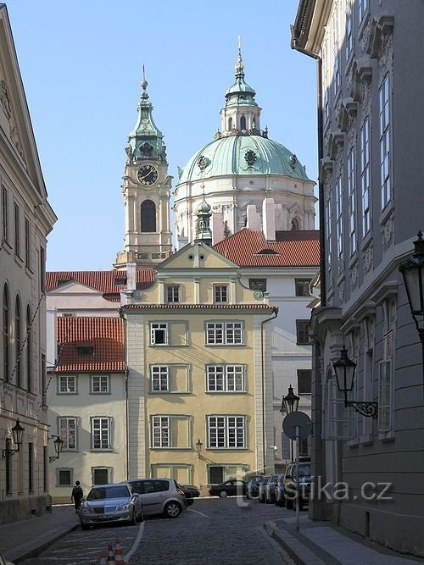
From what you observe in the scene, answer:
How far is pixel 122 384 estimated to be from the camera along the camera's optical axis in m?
69.6

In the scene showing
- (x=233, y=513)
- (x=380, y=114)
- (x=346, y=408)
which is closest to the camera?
(x=380, y=114)

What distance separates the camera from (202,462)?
2726 inches

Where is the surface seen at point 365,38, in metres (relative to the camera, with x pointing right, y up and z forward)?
(2.76, 4.41, 23.91)

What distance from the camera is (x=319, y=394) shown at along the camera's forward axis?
32219mm

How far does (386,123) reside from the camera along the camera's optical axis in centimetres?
2139

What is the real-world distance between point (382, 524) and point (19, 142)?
83.9ft

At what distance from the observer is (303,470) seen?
138 ft

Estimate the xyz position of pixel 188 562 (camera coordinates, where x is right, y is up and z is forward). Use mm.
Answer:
(-367, -4422, 20859)

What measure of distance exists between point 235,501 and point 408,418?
41.1 metres

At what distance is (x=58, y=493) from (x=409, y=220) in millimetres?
52278

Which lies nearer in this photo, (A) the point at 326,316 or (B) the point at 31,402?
(A) the point at 326,316

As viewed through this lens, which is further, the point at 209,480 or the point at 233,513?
the point at 209,480

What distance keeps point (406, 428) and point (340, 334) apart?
887 centimetres

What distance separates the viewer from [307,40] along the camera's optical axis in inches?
1335

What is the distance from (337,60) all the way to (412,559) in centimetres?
1420

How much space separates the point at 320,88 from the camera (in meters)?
33.2

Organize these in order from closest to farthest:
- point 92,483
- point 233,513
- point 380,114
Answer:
point 380,114, point 233,513, point 92,483

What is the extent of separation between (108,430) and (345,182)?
1711 inches

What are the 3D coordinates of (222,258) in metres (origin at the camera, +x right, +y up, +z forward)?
(0.57, 1.27, 70.69)

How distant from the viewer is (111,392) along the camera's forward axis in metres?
69.5

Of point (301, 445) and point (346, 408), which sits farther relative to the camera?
point (301, 445)

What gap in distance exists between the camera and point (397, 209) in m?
20.2
